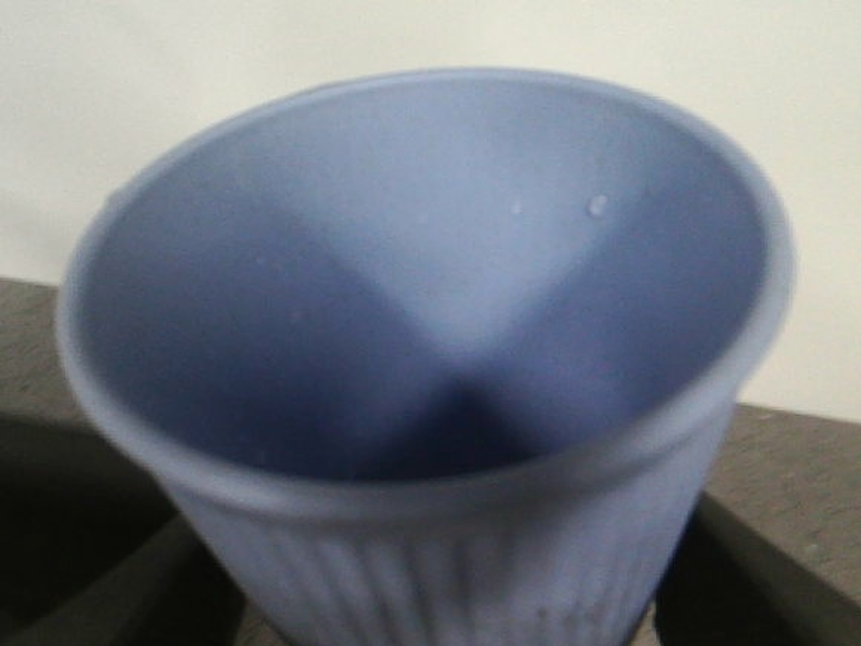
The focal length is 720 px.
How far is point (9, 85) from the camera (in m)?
0.370
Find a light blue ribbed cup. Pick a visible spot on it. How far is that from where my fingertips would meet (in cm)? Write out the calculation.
Where the fingertips would meet: at (461, 538), depth ≈ 11.7 cm
Light blue ribbed cup: at (426, 330), depth ≈ 13.6 cm
Ahead = object depth - fingertip depth = 13.6 - 11.7 = 1.9 cm
Right of the fingertips ≈ -0.6 cm
Down from the fingertips ≈ -3.4 cm
Distance = √(ahead² + right² + down²) = √(1.9² + (-0.6)² + (-3.4)²) = 3.9 cm
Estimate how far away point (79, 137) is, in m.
0.388
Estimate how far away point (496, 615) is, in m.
0.073
